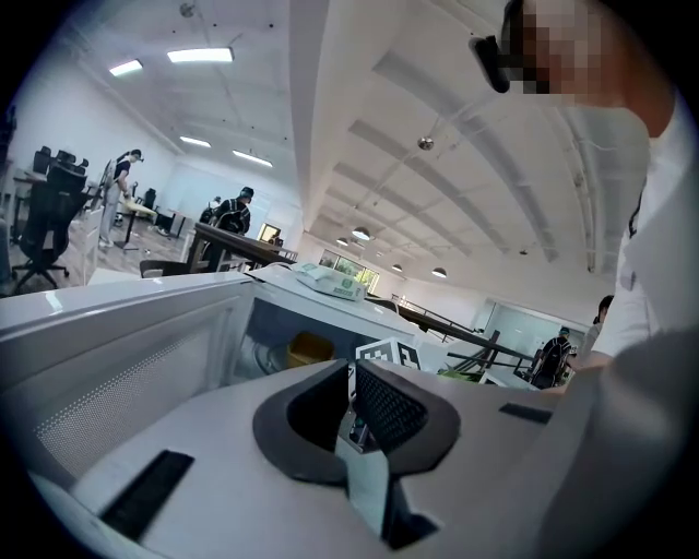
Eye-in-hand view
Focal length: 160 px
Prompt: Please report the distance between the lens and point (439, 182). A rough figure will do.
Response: 298 cm

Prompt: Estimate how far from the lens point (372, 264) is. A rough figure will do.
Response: 647 cm

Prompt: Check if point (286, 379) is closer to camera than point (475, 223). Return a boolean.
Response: True

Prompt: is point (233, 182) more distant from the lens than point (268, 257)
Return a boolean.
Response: True

